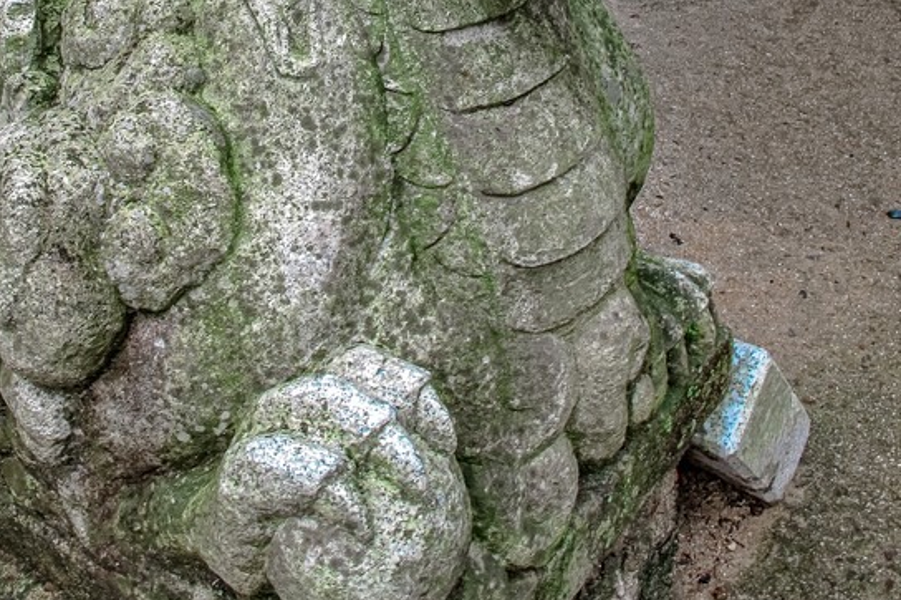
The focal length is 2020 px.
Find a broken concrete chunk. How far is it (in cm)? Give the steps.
Pixel: (754, 428)
Edge pixels: (751, 493), (759, 347)
Apparent size = sqrt((759 - 751)**2 + (493 - 347)**2) = 146 px
Physical size ~ 16.7 cm
Depth = focal length * physical size / apparent size = 2020 * 16.7 / 146 = 231.1 cm
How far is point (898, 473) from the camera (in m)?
2.394
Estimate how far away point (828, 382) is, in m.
2.562
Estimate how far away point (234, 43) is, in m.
1.886
